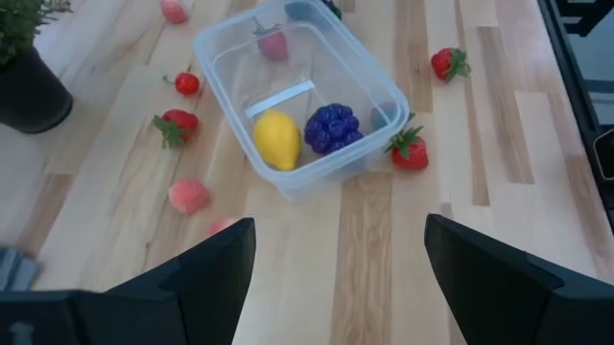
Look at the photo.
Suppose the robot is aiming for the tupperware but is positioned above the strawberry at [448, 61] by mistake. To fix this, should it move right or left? Left.
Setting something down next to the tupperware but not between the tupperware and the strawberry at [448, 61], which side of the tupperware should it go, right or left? Left.
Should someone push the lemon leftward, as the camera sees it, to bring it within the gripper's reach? No.
